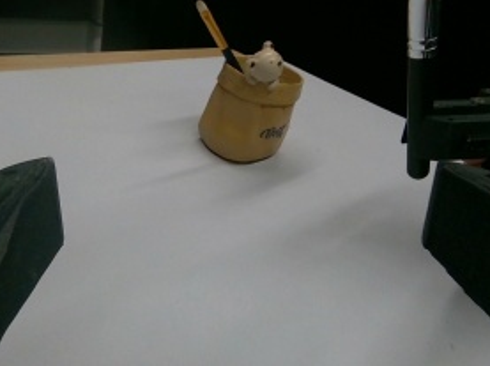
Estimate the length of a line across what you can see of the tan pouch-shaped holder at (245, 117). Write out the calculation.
Physical size ≈ 7.2 cm
Opposite edges: (211, 97), (288, 123)
Apparent size = √((288 - 211)² + (123 - 97)²) = 81 px
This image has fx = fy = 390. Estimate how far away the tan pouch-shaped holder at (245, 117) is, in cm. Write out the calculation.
Distance from the camera = focal length · physical size / apparent size = 390 · 7.2 / 81 = 34.7 cm
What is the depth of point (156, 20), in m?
1.995
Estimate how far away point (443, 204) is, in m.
0.078
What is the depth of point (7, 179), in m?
0.070
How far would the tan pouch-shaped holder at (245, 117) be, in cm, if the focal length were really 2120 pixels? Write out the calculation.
Distance from the camera = focal length · physical size / apparent size = 2120 · 7.2 / 81 = 188.4 cm
